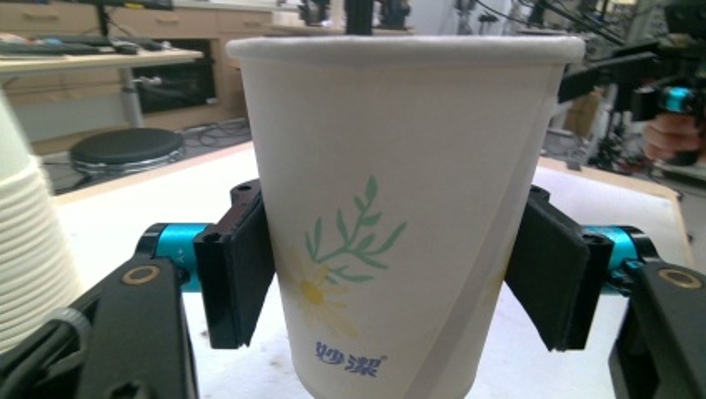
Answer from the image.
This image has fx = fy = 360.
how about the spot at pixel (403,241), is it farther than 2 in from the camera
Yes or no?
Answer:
yes
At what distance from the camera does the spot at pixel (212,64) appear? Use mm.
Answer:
Approximately 2675 mm.
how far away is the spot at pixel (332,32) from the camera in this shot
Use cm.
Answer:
Its depth is about 208.5 cm.
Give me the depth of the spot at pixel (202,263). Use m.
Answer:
About 0.073 m from the camera.
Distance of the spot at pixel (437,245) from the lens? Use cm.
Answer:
About 6.7 cm from the camera.
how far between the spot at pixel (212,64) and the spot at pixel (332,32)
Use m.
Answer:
I get 1.099 m.
